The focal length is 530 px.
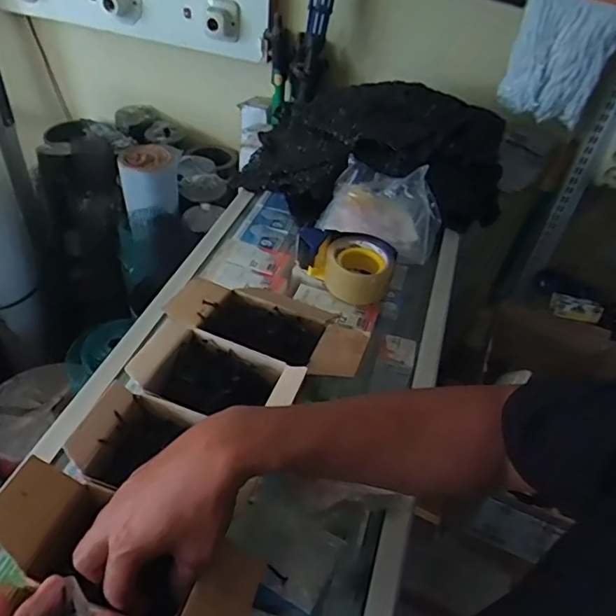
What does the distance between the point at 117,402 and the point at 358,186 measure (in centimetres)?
57.8

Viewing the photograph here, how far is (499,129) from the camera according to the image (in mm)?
1081

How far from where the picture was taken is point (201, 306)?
62.3 cm

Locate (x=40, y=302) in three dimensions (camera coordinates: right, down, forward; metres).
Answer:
(-0.770, -0.015, 1.523)

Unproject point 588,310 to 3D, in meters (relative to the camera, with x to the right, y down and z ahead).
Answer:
(0.705, 0.006, 1.332)

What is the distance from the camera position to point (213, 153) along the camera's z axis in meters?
1.484

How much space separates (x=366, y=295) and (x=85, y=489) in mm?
441

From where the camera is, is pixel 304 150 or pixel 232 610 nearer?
pixel 232 610

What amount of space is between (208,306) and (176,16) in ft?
3.317

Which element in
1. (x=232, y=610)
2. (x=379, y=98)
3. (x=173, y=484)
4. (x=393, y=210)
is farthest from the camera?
(x=379, y=98)

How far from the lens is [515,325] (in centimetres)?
111.1

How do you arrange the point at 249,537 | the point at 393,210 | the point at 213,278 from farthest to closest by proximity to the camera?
the point at 393,210
the point at 213,278
the point at 249,537

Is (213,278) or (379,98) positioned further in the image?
(379,98)

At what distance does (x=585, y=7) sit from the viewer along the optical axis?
94.4 centimetres

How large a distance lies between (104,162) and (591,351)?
118.6cm

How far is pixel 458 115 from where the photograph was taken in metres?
1.031

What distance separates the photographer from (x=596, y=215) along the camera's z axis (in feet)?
4.205

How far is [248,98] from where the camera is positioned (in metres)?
1.409

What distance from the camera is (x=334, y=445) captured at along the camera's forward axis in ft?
1.331

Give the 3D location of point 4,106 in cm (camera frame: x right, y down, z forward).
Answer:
(-92.2, -61.2, 161.1)

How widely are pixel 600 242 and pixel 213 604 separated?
4.050ft

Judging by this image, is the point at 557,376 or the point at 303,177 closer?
the point at 303,177

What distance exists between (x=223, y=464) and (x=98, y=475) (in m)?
0.162
